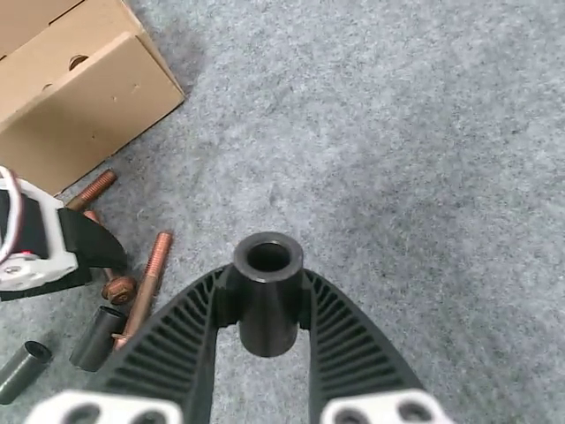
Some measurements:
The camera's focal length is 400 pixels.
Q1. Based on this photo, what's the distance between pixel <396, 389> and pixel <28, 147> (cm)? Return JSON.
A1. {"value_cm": 26.8}

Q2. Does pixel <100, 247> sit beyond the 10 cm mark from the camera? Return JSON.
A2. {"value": true}

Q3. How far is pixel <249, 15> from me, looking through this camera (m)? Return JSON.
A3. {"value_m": 0.318}

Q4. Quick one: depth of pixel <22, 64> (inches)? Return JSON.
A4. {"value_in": 14.4}

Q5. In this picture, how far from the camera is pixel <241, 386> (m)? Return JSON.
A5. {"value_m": 0.218}

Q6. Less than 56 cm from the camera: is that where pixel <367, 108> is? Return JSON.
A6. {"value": true}

